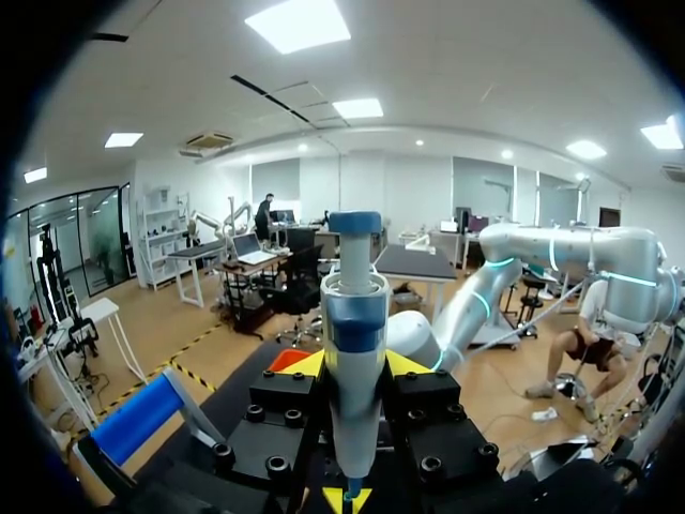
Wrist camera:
> Looking at this photo, what's the depth of the spot at pixel [355, 91] in metres?
2.03
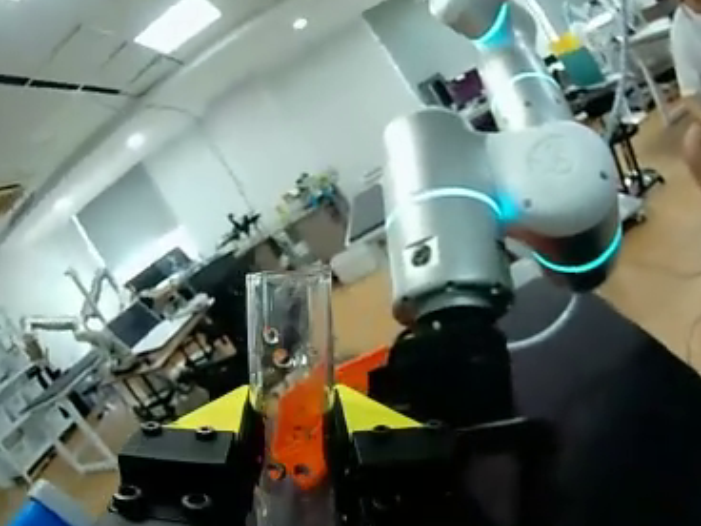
> Looking at this photo, what's the depth of the spot at pixel [124, 321] in metres?
2.08
